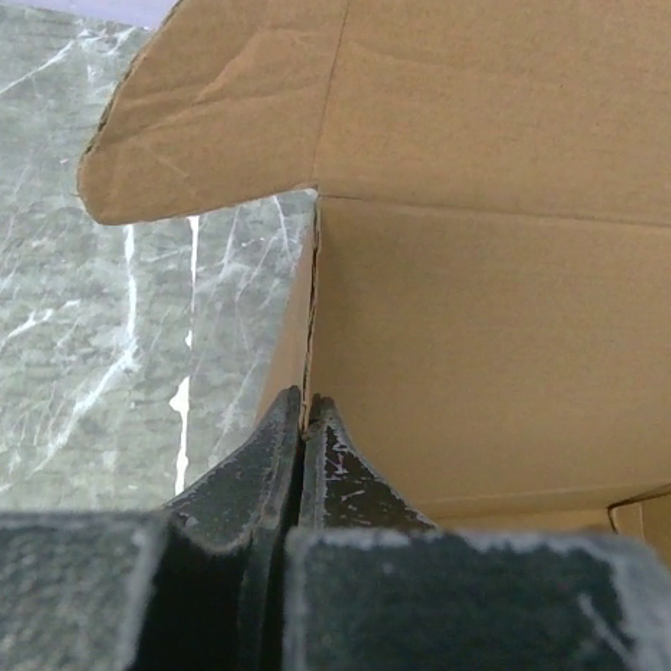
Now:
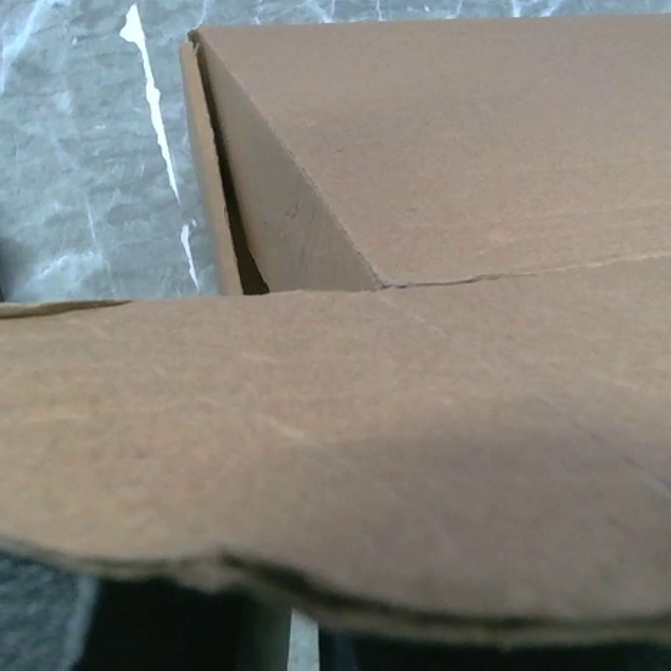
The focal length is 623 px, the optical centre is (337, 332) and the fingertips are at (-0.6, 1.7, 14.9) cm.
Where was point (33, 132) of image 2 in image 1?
[79, 485]
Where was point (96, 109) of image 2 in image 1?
[133, 470]
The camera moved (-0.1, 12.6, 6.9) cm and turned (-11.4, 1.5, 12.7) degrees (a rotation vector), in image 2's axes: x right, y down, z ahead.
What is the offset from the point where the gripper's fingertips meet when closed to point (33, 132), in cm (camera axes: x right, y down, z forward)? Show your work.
Match in image 1: (79, 485)
Lens distortion: small
Corrected for the turn = (79, 485) rotated by (11.4, -1.5, -12.7) degrees = (95, 413)
Parallax in y = 413 - 132 = 281 px
Pixels from centre = 413 - 332 = 81 px
Depth = (focal length · move down - pixels from centre · move ahead) / parallax = (623 · 12.6 - 81 · 6.9) / 281 = (7849.8 - 558.9) / 281 = 7290.9 / 281 = 25.9 cm
Right of the camera ≈ -12.8 cm
Down from the camera ≈ -8.4 cm
Offset = (right, down, depth) - fingertips = (-12.8, -8.4, 25.9) - (-0.6, 1.7, 14.9) = (-12.2, -10.1, 11.0) cm
Between the fingers? no
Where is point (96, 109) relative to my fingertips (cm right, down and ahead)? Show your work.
Match in image 1: (133, 470)
Lens distortion: small
Corrected for the turn = (133, 470) rotated by (11.4, -1.5, -12.7) degrees = (143, 387)
Parallax in y = 387 - 109 = 278 px
Pixels from centre = 387 - 332 = 55 px
Depth = (focal length · move down - pixels from centre · move ahead) / parallax = (623 · 12.6 - 55 · 6.9) / 278 = (7849.8 - 379.5) / 278 = 7470.3 / 278 = 26.9 cm
Right of the camera = (x - centre x) · depth / focal length = (96 - 337) · 26.9 / 623 = -10.4 cm
Down from the camera = (y - centre y) · depth / focal length = (109 - 332) · 26.9 / 623 = -9.6 cm
Offset = (right, down, depth) - fingertips = (-10.4, -9.6, 26.9) - (-0.6, 1.7, 14.9) = (-9.8, -11.3, 12.0) cm
Between the fingers? no
